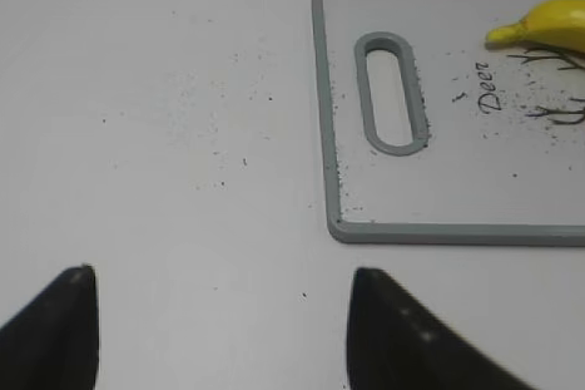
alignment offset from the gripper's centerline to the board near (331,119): right: 7.7 centimeters, then down: 5.5 centimeters
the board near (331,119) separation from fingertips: 31.6 centimeters
